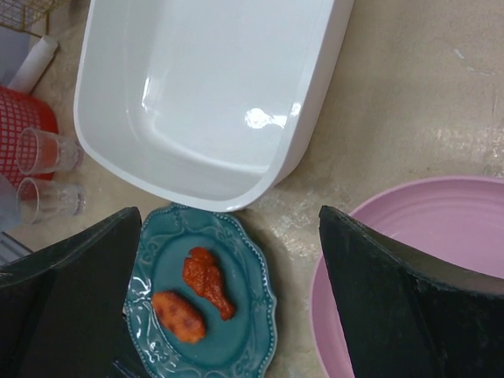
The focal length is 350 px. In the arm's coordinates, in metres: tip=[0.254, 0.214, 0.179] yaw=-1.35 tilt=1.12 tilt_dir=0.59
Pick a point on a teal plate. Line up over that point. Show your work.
Teal plate: pixel (238, 346)
Spot straight below the gripper: (350, 215)
Offset right in the image ≈ -0.109 m
Offset up in the image ≈ -0.123 m
Image right, in the arm's axes = (cos(yaw), sin(yaw)) = (cos(-1.35), sin(-1.35)) = (0.219, -0.976)
Image up, in the arm's axes = (-sin(yaw), cos(yaw)) = (0.976, 0.219)
Move = offset right × image right + offset up × image up = -0.109 × (0.219, -0.976) + (-0.123) × (0.976, 0.219) = (-0.144, 0.079) m
New position = tip + move = (0.254, 0.214) + (-0.144, 0.079) = (0.110, 0.293) m
Length of the move = √((-0.144)² + 0.079²) = 0.164 m
Lined up before the move (within 0.02 m)? 0.164 ≥ 0.02, so no
